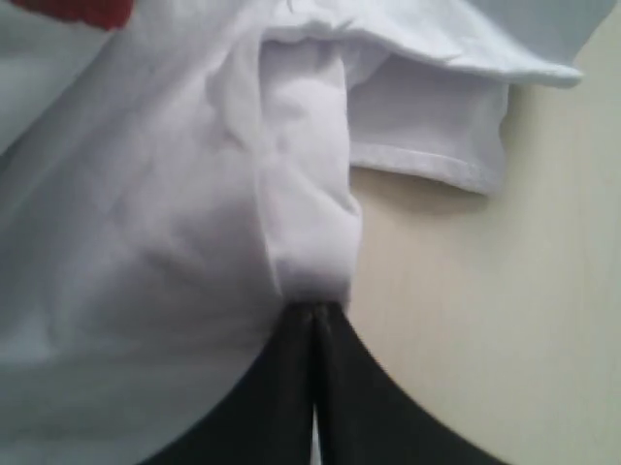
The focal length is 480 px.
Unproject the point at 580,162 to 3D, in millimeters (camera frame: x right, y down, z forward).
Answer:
(120, -21, 213)

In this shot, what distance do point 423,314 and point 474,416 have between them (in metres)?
0.041

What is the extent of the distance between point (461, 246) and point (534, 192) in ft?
0.150

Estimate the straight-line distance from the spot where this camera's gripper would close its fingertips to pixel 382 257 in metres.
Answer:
0.055

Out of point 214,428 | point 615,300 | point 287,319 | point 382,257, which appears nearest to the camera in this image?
point 214,428

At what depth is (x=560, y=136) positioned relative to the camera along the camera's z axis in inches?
8.29

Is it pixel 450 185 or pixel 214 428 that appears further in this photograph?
pixel 450 185

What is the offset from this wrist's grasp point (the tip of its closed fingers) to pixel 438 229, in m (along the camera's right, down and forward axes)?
(0.046, -0.025, 0.057)

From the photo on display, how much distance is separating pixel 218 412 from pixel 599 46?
0.245m

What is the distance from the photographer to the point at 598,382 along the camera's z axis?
0.645 feet

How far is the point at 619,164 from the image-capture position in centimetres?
22.2

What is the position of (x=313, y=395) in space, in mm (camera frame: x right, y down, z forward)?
(1, 38, 98)

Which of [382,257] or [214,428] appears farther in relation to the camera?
[382,257]

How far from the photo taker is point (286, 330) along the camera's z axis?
9.8 cm

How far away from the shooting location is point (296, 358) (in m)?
0.088

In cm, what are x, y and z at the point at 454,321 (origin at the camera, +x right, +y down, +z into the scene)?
(5.3, 4.0, 17.4)

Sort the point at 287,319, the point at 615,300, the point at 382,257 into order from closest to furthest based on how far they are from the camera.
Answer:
the point at 287,319, the point at 382,257, the point at 615,300

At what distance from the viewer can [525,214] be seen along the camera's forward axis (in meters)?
0.195

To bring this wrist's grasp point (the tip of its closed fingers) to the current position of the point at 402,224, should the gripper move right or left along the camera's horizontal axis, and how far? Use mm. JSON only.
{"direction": "right", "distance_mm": 32}

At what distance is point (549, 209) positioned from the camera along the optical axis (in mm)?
201

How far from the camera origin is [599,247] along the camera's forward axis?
0.209m

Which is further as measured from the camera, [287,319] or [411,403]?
[287,319]

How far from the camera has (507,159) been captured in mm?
196

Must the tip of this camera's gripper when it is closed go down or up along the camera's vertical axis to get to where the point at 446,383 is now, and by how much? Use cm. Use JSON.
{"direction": "down", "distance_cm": 2.8}

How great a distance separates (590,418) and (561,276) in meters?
0.057

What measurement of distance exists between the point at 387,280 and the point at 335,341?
0.246 feet

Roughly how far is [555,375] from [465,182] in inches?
3.32
